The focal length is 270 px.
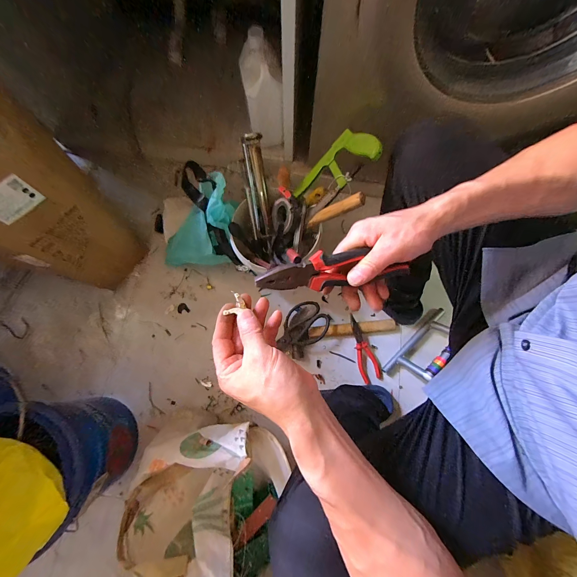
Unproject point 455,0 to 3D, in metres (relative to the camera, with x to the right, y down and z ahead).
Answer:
(0.272, -0.470, 0.435)

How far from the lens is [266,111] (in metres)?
0.673

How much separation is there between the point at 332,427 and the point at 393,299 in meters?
0.526

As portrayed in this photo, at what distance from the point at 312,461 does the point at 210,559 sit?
380 millimetres

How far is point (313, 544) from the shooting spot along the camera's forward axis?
31.3 cm

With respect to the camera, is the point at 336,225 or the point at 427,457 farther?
the point at 336,225

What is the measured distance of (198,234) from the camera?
2.294ft

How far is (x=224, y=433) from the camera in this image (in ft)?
1.690

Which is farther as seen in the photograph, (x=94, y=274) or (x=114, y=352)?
(x=114, y=352)

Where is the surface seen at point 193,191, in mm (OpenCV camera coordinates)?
(-232, -235, 648)

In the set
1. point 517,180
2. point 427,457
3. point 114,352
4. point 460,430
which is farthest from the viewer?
point 114,352

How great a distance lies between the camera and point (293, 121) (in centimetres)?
69.5

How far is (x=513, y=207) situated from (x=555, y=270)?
13.8 cm

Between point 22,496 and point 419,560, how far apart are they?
52.9cm

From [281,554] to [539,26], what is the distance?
0.890 m

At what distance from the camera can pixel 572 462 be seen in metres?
0.204

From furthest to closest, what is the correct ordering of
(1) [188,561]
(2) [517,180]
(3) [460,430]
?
(1) [188,561]
(3) [460,430]
(2) [517,180]

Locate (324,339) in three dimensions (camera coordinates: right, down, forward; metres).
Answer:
(0.100, 0.144, 0.753)

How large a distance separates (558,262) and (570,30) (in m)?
0.441

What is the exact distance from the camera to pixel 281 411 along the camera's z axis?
0.247m

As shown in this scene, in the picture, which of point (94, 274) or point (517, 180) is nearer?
point (517, 180)

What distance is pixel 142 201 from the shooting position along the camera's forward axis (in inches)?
32.61

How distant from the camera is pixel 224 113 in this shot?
785 millimetres
